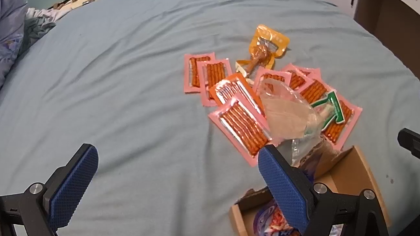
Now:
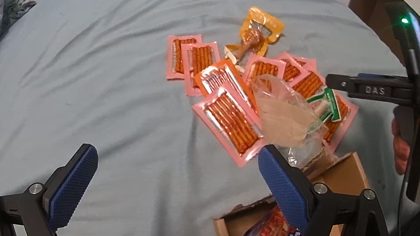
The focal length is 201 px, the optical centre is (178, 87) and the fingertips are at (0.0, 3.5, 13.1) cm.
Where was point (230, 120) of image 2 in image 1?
[242, 126]
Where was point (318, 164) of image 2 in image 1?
[320, 152]
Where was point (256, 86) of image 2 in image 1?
[261, 90]
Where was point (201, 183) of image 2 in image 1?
[216, 182]
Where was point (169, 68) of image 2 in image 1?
[186, 83]
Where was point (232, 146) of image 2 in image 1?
[245, 148]
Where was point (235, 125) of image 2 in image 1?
[247, 130]
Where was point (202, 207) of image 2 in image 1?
[217, 203]
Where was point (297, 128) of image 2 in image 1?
[298, 120]
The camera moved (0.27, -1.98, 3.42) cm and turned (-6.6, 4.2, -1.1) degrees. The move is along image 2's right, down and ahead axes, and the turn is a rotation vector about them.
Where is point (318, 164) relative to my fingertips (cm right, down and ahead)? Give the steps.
Match in image 1: (320, 152)
Lens distortion: large, but it mostly cancels out here
Without the rotation = (320, 152) rotated by (6.6, -4.2, 1.1) degrees = (294, 127)
Disparity in y = 127 - 164 = -37 px
Pixels from centre = 127 - 87 = 40 px
Depth = (focal length × move down - pixels from centre × move ahead) / disparity = (201 × (-1.98) - 40 × 3.42) / (-37) = (-397.98 - 136.8) / (-37) = -534.78 / (-37) = 14.5 cm
Right of the camera ≈ 13.2 cm
Down from the camera ≈ 7.2 cm
Offset = (right, down, depth) - fingertips = (13.2, 7.2, 14.5) - (0.0, 3.5, 13.1) = (13.2, 3.7, 1.4) cm
Would the fingertips close on that exact spot? no
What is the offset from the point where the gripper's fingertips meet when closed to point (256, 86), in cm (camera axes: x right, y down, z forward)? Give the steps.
Match in image 1: (261, 90)
Lens distortion: small
Without the rotation = (261, 90) rotated by (6.6, -4.2, 1.1) degrees = (245, 68)
Disparity in y = 68 - 86 = -18 px
Pixels from centre = 68 - 87 = -19 px
Depth = (focal length × move down - pixels from centre × move ahead) / disparity = (201 × (-1.98) - (-19) × 3.42) / (-18) = (-397.98 - (-64.98)) / (-18) = -333 / (-18) = 18.5 cm
Right of the camera ≈ 7.6 cm
Down from the camera ≈ 0.0 cm
Offset = (right, down, depth) - fingertips = (7.6, 0.0, 18.5) - (0.0, 3.5, 13.1) = (7.6, -3.5, 5.4) cm
Would the fingertips close on that exact spot? no
